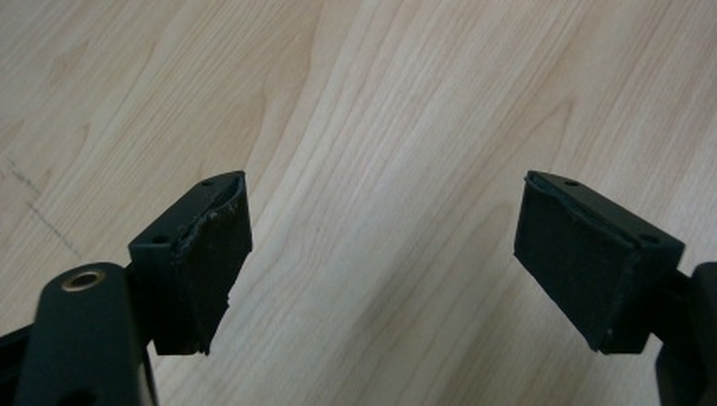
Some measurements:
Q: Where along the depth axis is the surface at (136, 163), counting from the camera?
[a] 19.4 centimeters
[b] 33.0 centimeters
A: a
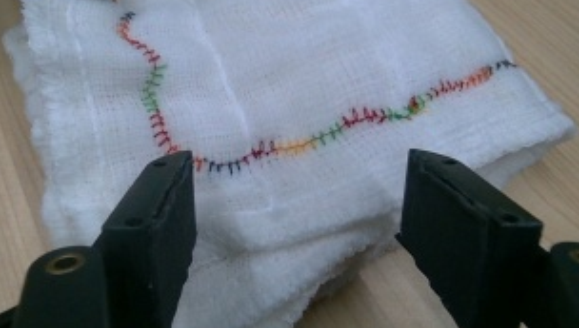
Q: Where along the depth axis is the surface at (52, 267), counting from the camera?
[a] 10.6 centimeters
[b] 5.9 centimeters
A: b
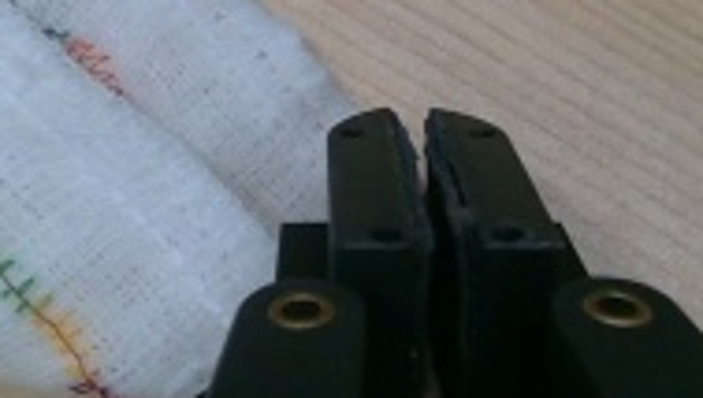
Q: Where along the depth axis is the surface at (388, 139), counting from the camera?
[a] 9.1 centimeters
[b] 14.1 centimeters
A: a
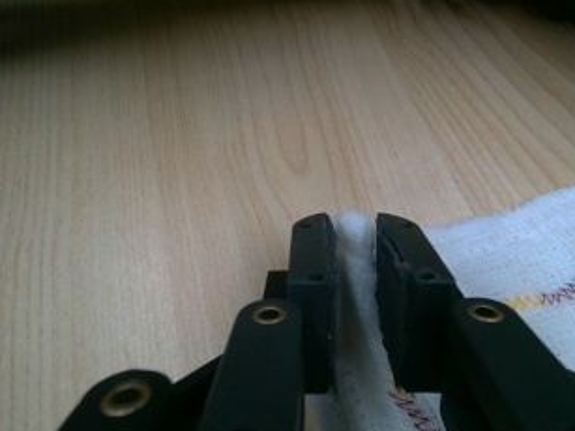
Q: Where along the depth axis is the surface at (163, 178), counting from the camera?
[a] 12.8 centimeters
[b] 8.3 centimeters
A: a
